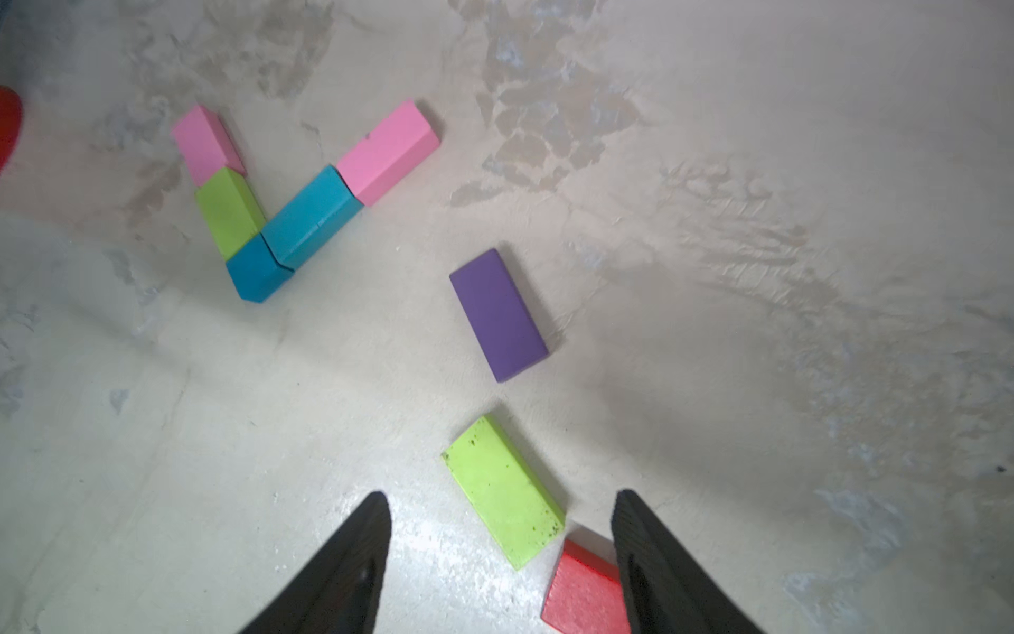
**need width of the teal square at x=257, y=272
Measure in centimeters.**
3.0

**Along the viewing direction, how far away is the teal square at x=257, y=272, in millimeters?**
221

